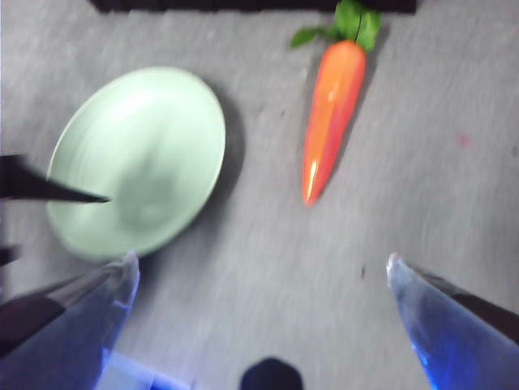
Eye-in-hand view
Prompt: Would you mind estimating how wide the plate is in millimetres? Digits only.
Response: 203

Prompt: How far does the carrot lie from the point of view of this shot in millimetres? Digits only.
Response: 308

